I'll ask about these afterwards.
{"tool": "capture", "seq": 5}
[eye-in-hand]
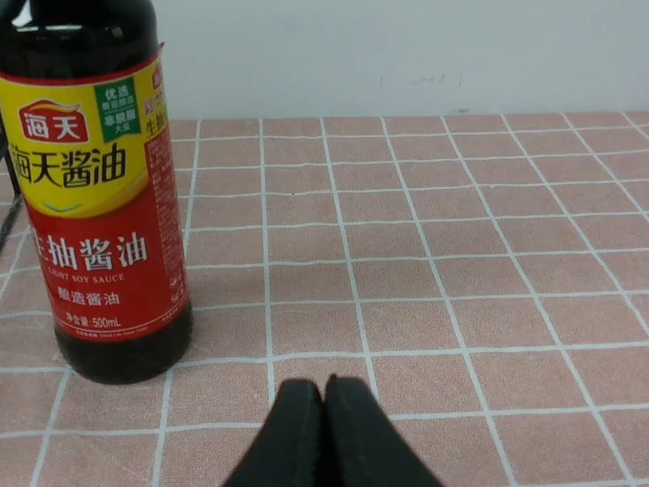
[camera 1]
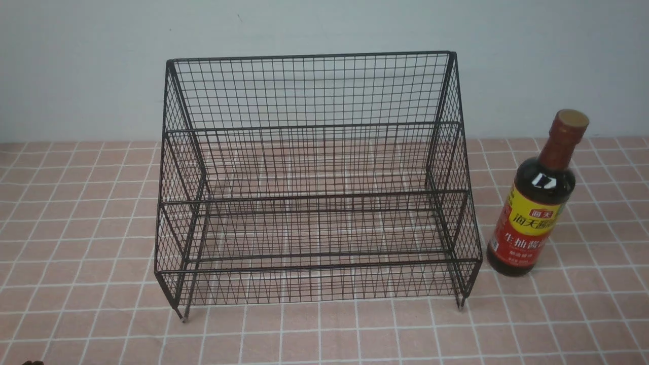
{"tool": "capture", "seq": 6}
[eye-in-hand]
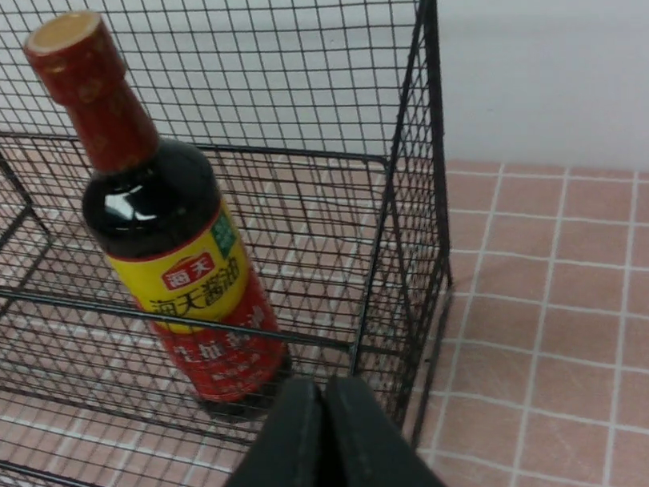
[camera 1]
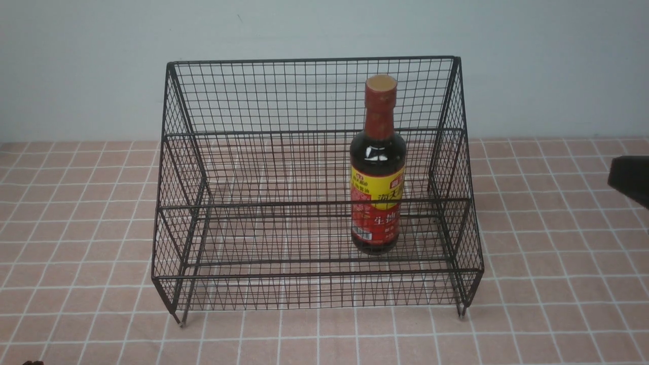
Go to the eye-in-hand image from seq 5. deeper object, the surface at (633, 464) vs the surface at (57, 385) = surface at (57, 385)
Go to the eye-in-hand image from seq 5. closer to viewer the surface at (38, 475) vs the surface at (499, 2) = surface at (38, 475)
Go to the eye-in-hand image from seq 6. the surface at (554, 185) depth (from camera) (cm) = 55.0
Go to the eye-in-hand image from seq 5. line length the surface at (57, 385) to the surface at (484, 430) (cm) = 20.3
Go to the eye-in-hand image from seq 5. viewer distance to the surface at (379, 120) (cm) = 60.0
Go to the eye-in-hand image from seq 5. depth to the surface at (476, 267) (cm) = 44.3
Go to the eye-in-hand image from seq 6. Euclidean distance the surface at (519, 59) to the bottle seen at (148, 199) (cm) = 31.7
